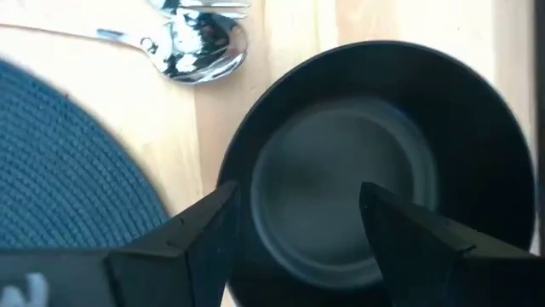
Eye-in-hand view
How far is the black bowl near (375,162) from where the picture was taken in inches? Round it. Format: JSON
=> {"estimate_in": 8}
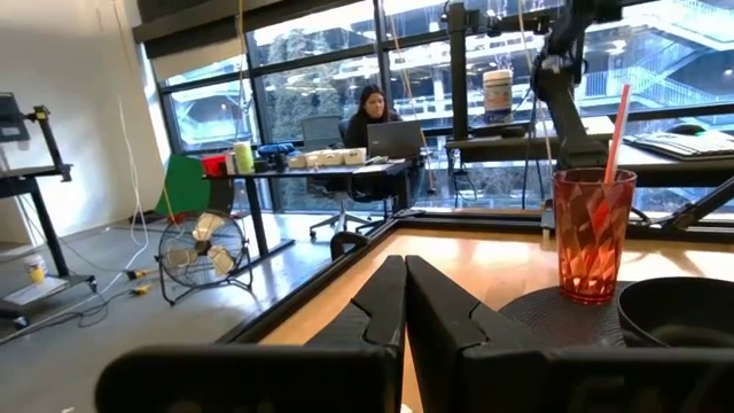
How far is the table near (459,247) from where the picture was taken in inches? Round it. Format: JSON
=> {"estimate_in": 28}
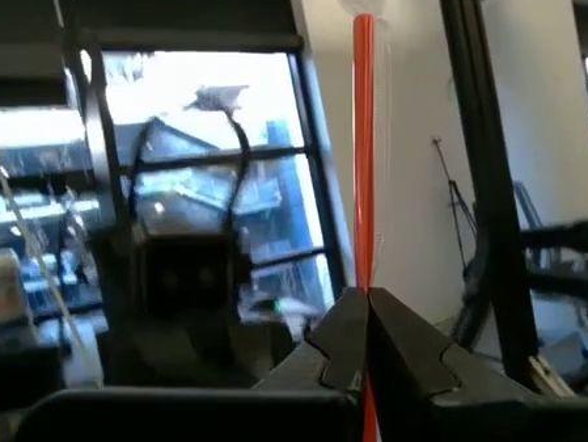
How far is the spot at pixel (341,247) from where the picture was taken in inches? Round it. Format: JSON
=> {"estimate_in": 127}
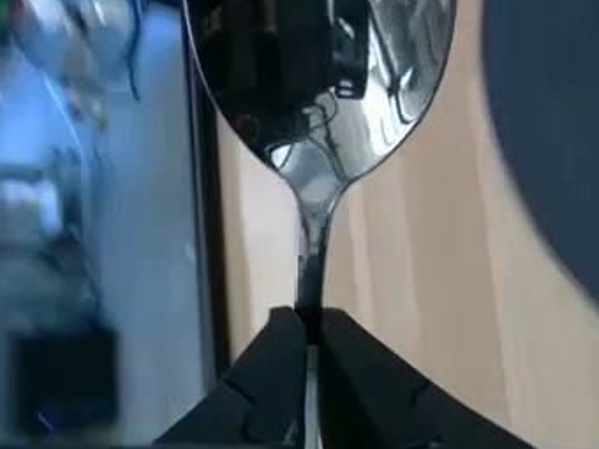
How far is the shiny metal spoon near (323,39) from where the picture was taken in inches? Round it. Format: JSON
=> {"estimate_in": 4}
